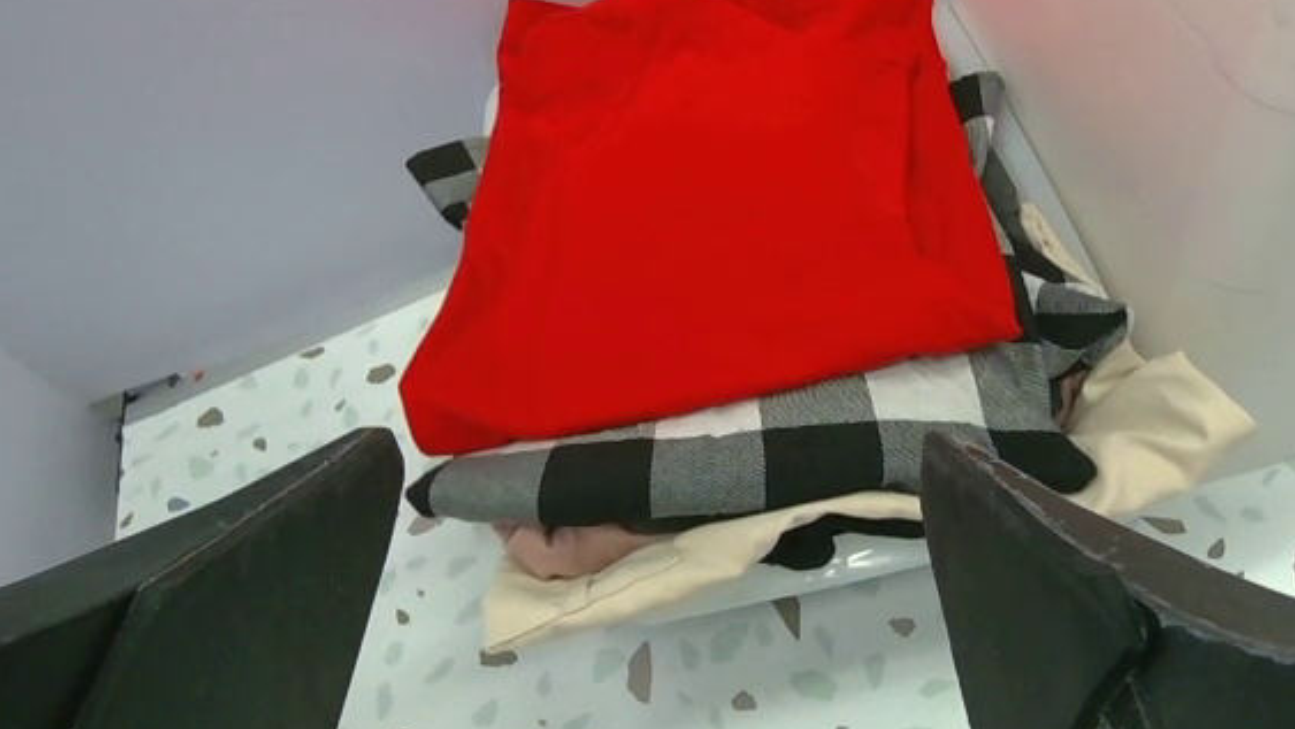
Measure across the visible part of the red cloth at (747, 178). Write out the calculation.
True span ≈ 23.6 cm
Opposite edges: (468, 230), (963, 139)
Span in the image = sqrt((963 - 468)^2 + (230 - 139)^2) = 503 px
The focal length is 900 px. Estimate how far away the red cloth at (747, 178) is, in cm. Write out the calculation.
Depth = focal length * true span / span in the image = 900 * 23.6 / 503 = 42.2 cm
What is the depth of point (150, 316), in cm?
57.5
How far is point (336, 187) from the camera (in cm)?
55.5
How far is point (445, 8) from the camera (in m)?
0.50
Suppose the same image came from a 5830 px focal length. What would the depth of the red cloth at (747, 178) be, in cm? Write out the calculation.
Depth = focal length * true span / span in the image = 5830 * 23.6 / 503 = 273.5 cm
